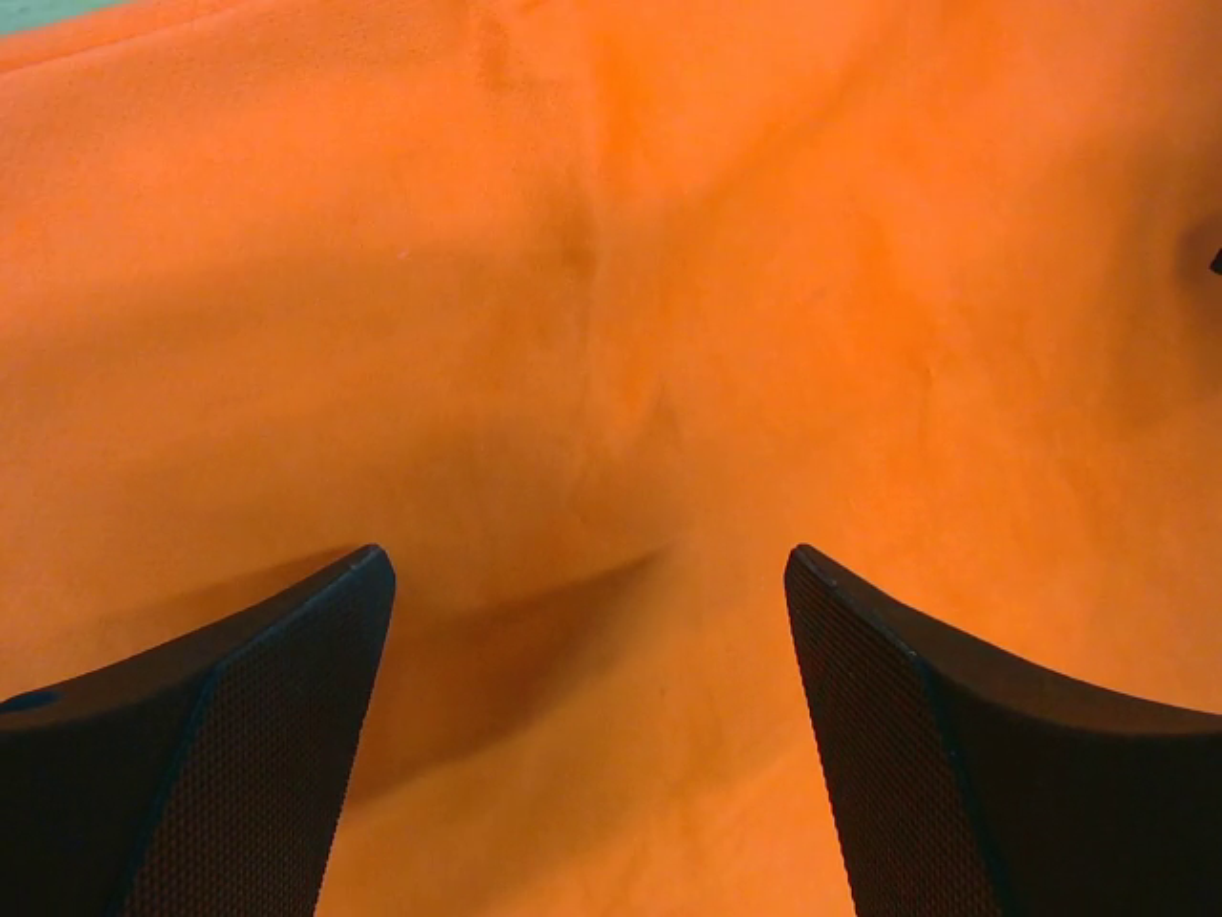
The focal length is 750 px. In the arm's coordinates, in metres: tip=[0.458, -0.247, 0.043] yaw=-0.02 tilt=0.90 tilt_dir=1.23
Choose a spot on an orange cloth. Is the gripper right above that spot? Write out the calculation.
Orange cloth: pixel (587, 304)
Spot straight below the gripper: (553, 548)
Error right in the picture ≈ 0.007 m
Error up in the picture ≈ 0.054 m
Picture right, in the arm's axes = (cos(yaw), sin(yaw)) = (cos(-0.02), sin(-0.02)) = (1.000, -0.020)
Picture up, in the arm's axes = (-sin(yaw), cos(yaw)) = (0.020, 1.000)
Move = error right · picture right + error up · picture up = 0.007 · (1.000, -0.020) + 0.054 · (0.020, 1.000) = (0.008, 0.054) m
Target = tip + move = (0.458, -0.247) + (0.008, 0.054) = (0.466, -0.193) m
Length of the move = √(0.008² + 0.054²) = 0.055 m
Lined up (within 0.02 m)? 0.055 ≥ 0.02, so no
